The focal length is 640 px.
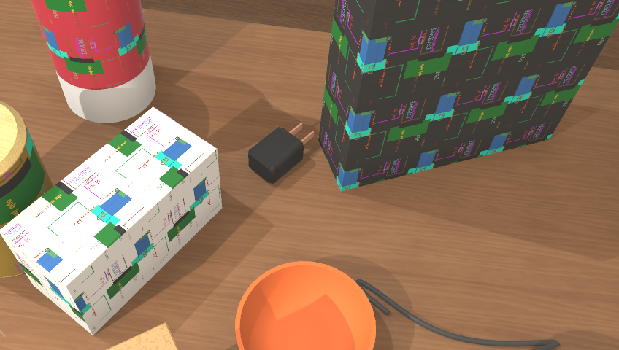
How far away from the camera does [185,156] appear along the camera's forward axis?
42.1 centimetres

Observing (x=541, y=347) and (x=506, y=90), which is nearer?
(x=541, y=347)

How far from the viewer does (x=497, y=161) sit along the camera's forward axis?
0.533 m

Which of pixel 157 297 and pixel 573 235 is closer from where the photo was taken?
pixel 157 297

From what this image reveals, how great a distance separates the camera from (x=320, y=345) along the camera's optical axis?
425 millimetres

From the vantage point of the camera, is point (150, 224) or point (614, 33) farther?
point (614, 33)

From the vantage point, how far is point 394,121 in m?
0.451

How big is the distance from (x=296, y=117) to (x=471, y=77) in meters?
0.164

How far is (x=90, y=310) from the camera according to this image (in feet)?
1.314

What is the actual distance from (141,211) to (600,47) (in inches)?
13.49

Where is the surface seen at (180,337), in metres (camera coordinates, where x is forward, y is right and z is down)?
(0.425, -0.086, 0.109)

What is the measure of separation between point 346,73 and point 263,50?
185 mm

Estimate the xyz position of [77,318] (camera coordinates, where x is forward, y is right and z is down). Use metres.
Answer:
(0.415, -0.152, 0.094)

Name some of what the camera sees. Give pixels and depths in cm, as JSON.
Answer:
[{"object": "plug", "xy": [277, 153], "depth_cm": 49.3}, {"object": "box", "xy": [117, 218], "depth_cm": 39.0}]

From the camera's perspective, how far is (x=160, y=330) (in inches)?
13.00

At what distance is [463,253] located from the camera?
1.569ft

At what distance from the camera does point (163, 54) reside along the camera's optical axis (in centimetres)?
58.1

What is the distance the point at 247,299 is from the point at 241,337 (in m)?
0.027
